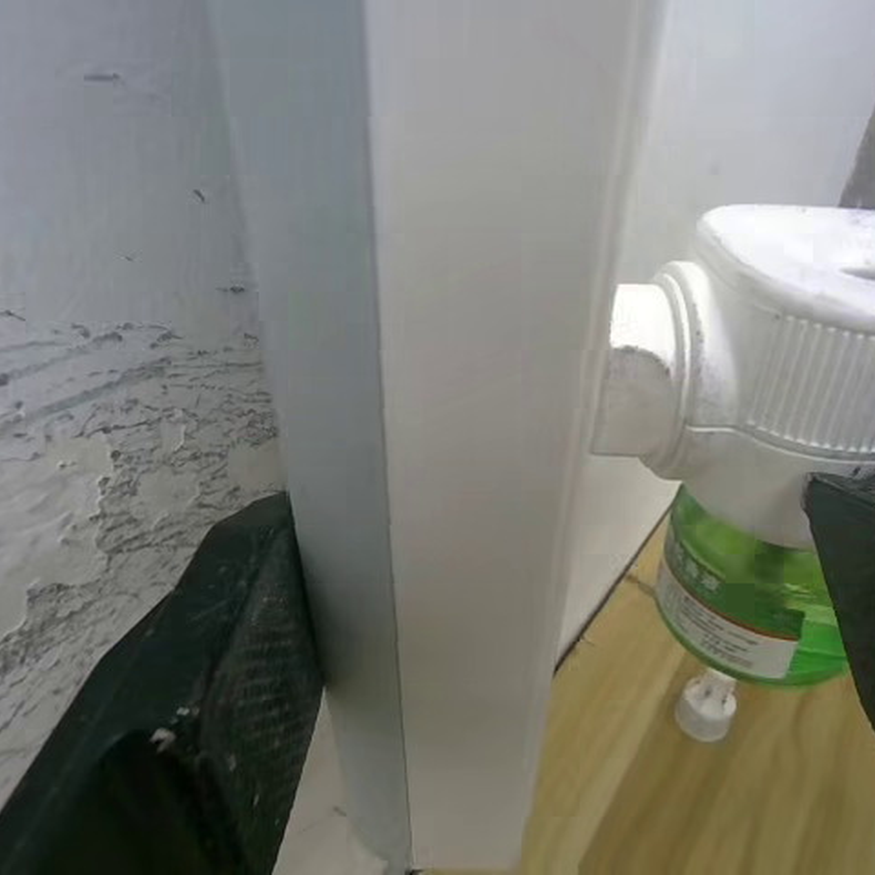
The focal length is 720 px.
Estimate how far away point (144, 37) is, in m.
0.08
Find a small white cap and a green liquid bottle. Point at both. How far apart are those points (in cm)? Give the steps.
Small white cap: at (706, 706), depth ≈ 34.1 cm
Green liquid bottle: at (742, 600), depth ≈ 13.0 cm
Difference in the image plane ≈ 11.3 cm
Depth difference = 34.1 − 13.0 = 21.1 cm
Distance = √(difference in the image plane² + depth difference²) = √(11.3² + 21.1²) = 23.9 cm
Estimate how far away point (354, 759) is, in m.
0.10
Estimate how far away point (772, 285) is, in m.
0.10
